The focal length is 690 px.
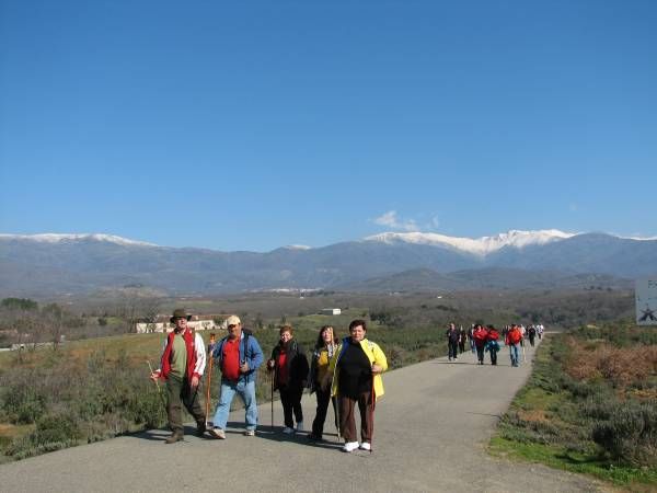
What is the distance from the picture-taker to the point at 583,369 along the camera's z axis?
936 inches

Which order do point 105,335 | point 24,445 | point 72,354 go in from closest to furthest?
point 24,445 < point 72,354 < point 105,335

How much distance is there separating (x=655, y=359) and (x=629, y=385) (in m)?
6.01

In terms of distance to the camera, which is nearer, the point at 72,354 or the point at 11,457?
the point at 11,457

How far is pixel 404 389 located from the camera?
1686 centimetres

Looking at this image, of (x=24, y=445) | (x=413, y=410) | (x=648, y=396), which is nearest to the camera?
(x=24, y=445)

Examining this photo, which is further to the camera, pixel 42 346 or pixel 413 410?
pixel 42 346

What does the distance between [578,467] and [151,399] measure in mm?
7900

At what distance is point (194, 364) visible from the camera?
9.41m

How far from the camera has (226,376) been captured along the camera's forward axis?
380 inches

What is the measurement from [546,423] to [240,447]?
218 inches

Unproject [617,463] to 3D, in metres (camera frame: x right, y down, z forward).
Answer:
(3.43, 2.58, 8.23)

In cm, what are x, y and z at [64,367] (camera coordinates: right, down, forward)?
(-1193, 546, 3123)

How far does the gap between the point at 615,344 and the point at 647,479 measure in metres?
32.9

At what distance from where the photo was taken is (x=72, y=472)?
7.75 m

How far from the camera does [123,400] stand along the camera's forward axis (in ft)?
49.5

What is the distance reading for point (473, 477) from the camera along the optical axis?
7.77 m

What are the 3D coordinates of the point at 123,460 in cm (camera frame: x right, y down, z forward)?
(-246, 256, 829)

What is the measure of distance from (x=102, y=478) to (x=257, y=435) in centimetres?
285

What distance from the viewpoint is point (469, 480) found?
762cm

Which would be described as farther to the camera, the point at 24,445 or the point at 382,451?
the point at 24,445

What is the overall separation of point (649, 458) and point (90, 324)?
251ft

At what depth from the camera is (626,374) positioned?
71.7 feet
